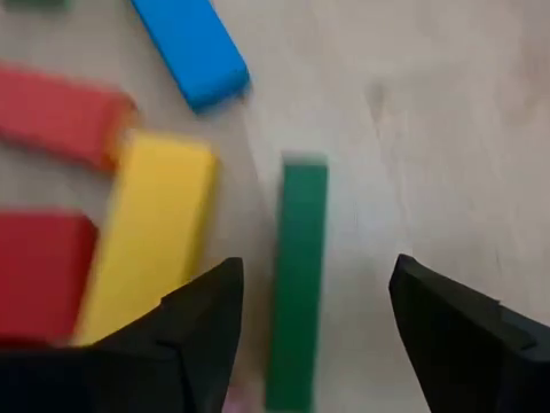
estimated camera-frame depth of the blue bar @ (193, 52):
0.131 meters
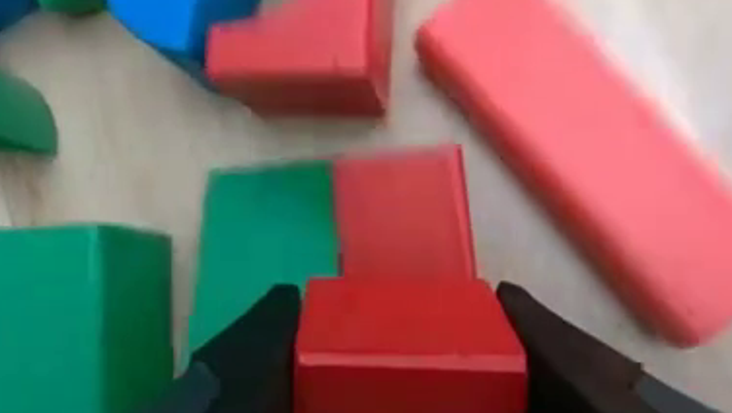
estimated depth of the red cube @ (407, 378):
0.074 meters
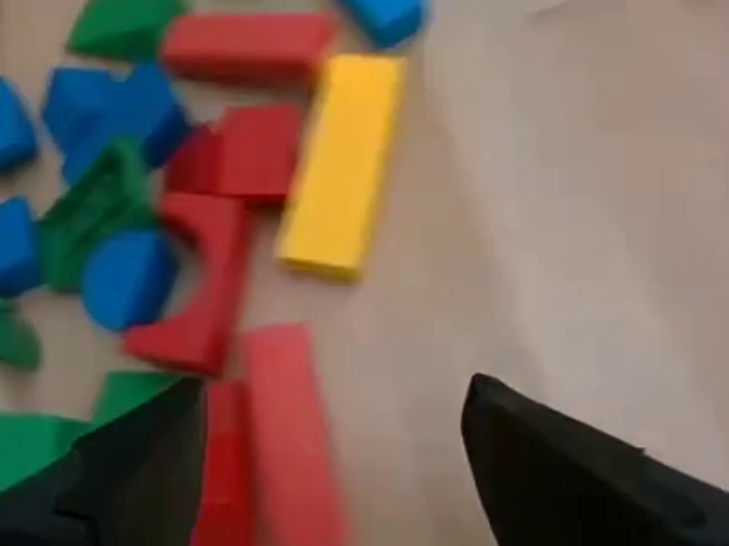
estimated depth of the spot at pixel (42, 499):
0.056 meters
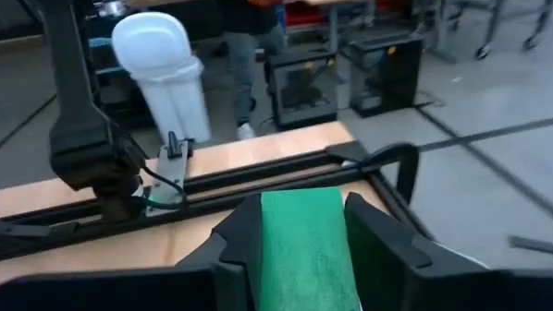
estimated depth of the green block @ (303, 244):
0.091 meters
